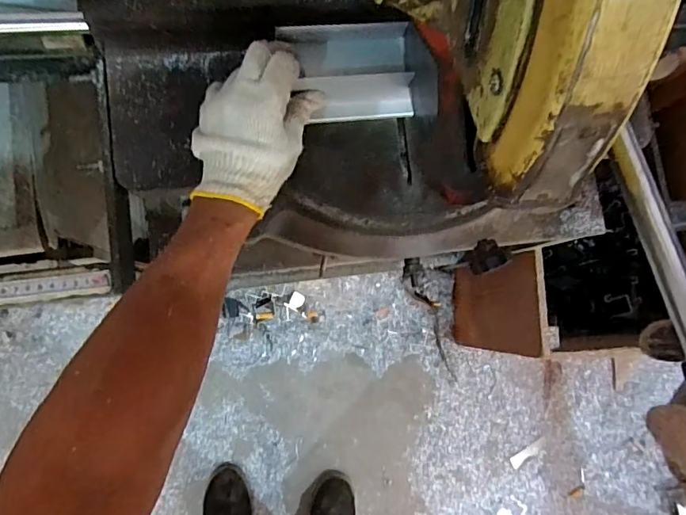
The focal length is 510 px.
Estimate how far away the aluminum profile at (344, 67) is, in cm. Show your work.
Endpoints: (274, 33), (405, 33)
Real size ≈ 12.4 cm
Apparent size = 405 − 274 = 131 px
Depth = focal length × real size / apparent size = 510 × 12.4 / 131 = 48.3 cm
